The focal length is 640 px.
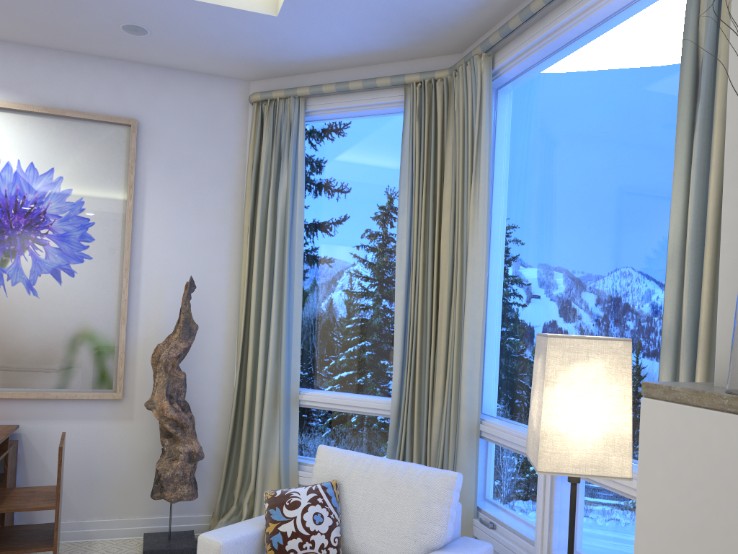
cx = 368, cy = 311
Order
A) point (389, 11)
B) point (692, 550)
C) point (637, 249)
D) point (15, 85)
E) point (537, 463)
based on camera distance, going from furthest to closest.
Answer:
point (15, 85)
point (389, 11)
point (637, 249)
point (537, 463)
point (692, 550)

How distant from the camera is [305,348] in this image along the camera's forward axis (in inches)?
135

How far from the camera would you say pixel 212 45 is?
10.1 feet

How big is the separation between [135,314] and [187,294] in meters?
0.34

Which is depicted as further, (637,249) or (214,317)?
(214,317)

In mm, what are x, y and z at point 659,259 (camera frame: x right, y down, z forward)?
(852, -153, 1874)

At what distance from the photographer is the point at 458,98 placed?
9.49ft

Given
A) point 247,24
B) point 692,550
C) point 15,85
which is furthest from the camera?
point 15,85

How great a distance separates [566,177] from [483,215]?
0.44 meters

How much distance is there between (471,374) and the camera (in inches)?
106

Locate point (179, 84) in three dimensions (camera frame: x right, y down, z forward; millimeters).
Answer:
(-1017, -1221, 3431)

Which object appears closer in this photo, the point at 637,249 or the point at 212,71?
the point at 637,249

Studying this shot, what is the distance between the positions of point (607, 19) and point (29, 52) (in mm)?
2739

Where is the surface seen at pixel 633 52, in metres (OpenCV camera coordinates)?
(0.84, -0.82, 2.02)

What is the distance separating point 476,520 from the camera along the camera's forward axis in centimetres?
265

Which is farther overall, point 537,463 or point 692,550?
point 537,463

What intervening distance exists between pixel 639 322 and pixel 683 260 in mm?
376

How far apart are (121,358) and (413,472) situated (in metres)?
1.83

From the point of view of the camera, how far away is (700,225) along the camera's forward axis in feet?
5.06

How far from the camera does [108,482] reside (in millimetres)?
3331

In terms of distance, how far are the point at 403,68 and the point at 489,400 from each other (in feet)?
5.48

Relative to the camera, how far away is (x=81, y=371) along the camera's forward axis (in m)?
3.28

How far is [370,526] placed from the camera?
2253 millimetres
